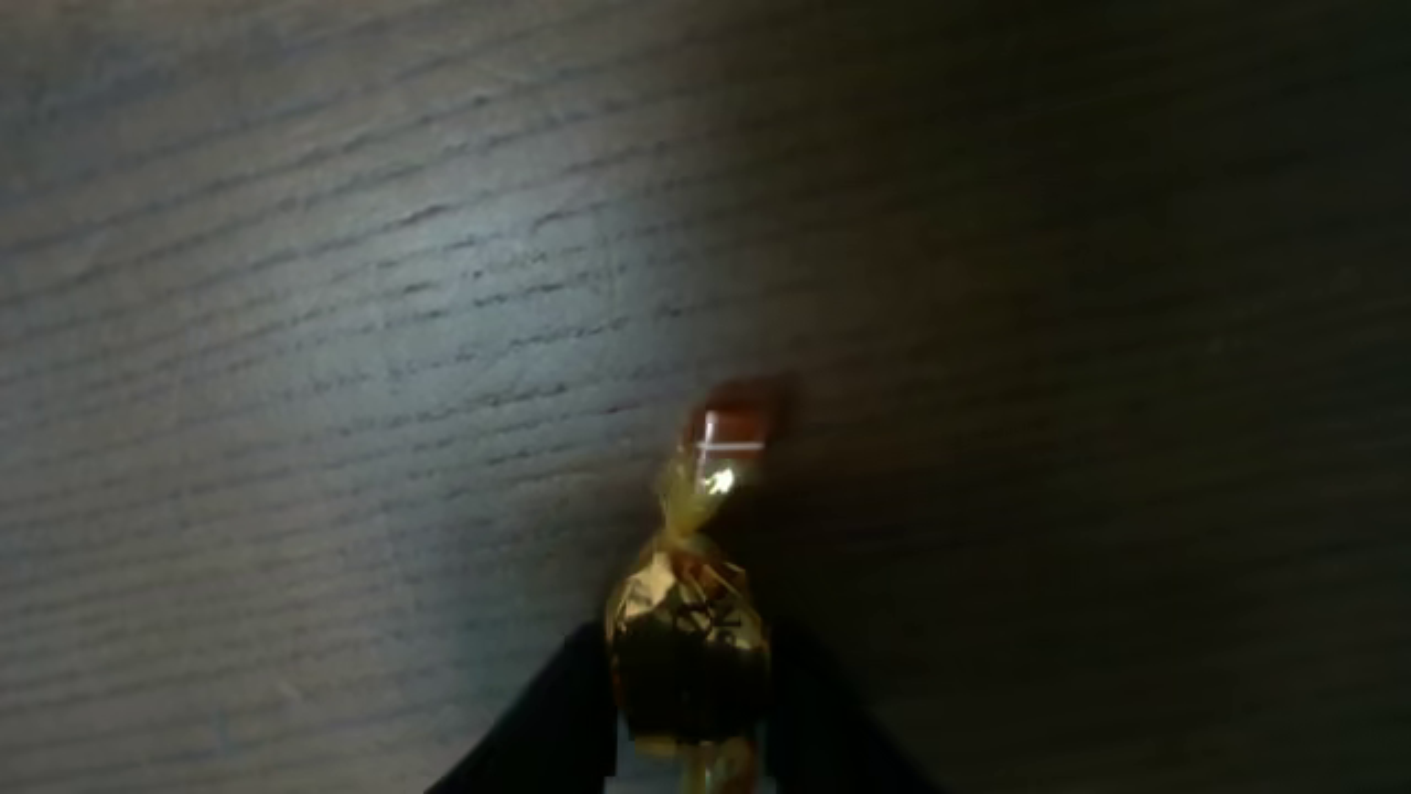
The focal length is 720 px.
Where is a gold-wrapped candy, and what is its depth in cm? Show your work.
Location: (688, 638)
Endpoints: (616, 588), (748, 590)
Size in pixels = sqrt((748 - 616)^2 + (590 - 588)^2) = 132 px
True size ≈ 1.6 cm
Depth = focal length * true size / size in pixels = 720 * 1.6 / 132 = 8.7 cm
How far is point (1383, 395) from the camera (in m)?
0.09
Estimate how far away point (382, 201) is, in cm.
8.4
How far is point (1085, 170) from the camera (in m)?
0.08
